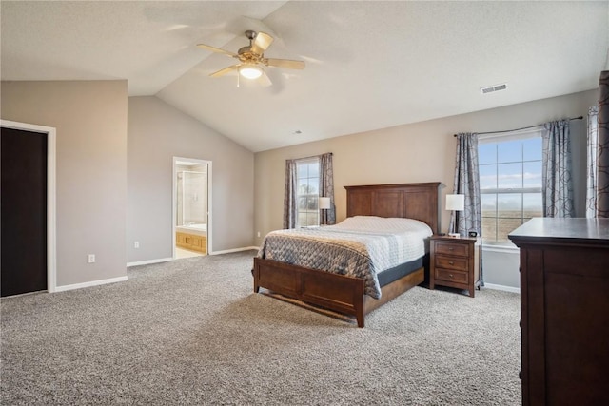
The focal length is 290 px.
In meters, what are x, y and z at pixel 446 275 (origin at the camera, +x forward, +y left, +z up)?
(3.97, -1.96, -1.00)

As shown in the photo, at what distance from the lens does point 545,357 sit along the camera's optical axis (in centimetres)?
101

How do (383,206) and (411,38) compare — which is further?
(383,206)

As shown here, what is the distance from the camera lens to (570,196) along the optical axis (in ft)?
11.5

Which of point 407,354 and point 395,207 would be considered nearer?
point 407,354

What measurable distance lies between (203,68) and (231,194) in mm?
3233

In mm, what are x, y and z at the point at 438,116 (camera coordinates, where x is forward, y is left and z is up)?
(4605, -2136, 1383)

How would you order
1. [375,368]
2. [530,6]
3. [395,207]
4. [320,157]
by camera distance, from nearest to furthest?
[375,368] → [530,6] → [395,207] → [320,157]

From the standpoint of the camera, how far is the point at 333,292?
3.06 metres

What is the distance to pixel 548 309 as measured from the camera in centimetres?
101

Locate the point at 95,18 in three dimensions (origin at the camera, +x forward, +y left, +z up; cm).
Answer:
(274, 199, 175)

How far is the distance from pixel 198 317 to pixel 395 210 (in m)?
3.49

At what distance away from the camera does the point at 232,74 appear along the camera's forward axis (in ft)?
15.0

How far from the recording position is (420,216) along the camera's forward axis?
15.5 feet

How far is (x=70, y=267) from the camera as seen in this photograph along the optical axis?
158 inches

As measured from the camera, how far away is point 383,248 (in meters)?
3.18

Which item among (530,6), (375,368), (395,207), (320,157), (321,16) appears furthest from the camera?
(320,157)

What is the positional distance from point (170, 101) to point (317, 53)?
364 centimetres

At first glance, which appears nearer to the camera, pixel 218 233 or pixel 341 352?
pixel 341 352

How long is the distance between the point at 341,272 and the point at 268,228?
451 centimetres

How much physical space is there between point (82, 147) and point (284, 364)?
4078mm

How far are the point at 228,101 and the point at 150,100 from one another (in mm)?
1693

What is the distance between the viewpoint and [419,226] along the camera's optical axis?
14.2 feet
